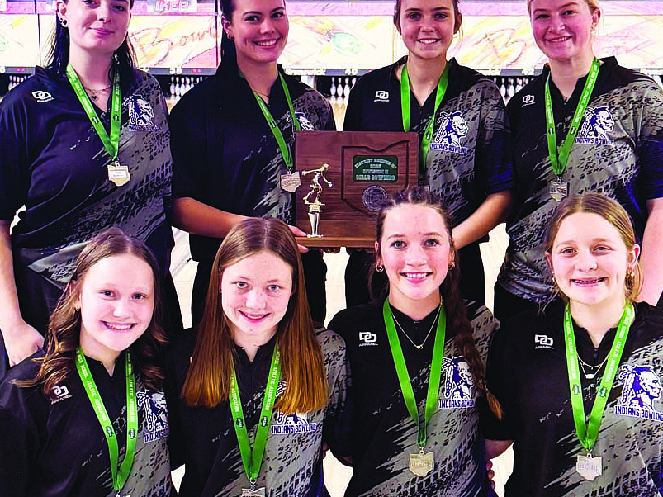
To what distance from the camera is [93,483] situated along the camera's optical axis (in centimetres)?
138

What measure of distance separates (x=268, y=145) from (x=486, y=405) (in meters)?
0.63

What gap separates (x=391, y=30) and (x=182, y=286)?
13.6 ft

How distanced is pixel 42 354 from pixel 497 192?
0.85 m

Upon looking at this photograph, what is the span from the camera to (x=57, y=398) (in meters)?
1.37

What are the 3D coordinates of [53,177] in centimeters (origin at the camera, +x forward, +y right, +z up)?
(155, -46, 12)

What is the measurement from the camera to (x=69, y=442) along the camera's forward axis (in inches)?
54.0

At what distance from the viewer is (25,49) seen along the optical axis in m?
7.53

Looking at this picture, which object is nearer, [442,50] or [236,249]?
[236,249]

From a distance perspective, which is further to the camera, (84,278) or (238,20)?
(238,20)

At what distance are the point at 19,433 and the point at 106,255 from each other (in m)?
0.29

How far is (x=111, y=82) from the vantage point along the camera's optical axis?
1.65 meters

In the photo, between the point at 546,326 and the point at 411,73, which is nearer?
the point at 546,326

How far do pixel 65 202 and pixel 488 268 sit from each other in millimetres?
2418

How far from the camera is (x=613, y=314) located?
142 cm

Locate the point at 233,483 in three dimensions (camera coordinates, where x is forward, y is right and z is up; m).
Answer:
(1.43, -0.15, -0.36)

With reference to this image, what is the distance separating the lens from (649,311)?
56.6 inches

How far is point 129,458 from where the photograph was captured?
138 cm

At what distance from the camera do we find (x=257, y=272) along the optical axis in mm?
1450

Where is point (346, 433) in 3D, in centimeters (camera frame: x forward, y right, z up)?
(152, 2, -30)

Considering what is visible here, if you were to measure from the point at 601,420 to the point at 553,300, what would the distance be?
0.21 metres
